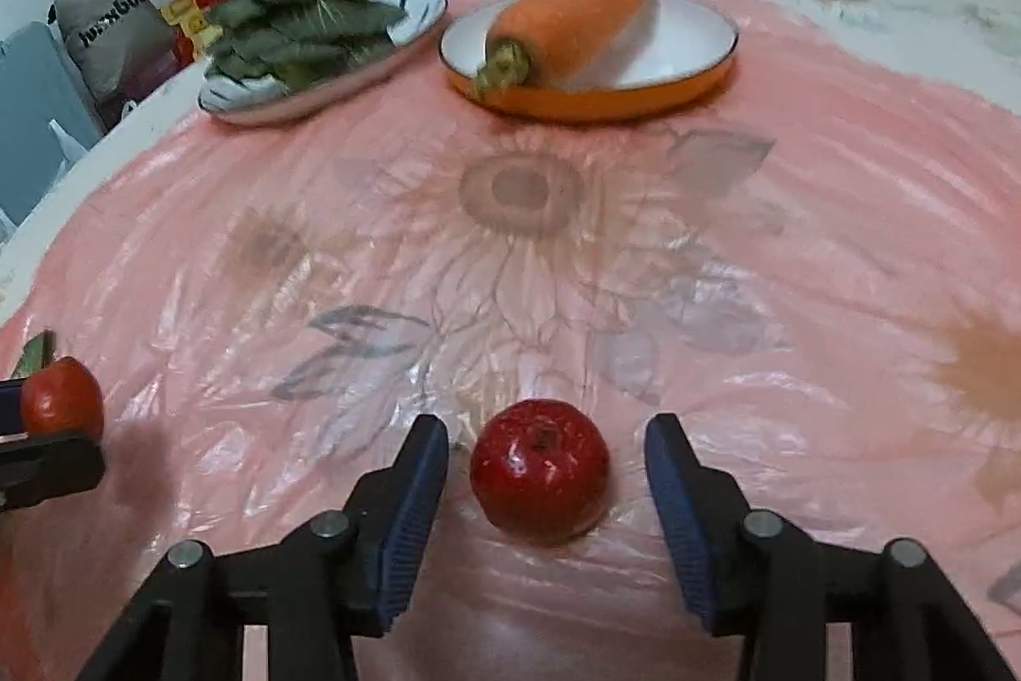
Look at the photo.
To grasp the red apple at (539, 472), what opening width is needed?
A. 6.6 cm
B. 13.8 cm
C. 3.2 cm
C.
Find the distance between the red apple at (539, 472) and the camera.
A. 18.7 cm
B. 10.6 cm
B.
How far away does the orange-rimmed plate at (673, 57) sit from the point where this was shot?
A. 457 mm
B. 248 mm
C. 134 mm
B.
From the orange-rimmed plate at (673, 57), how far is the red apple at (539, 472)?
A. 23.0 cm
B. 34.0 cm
A.
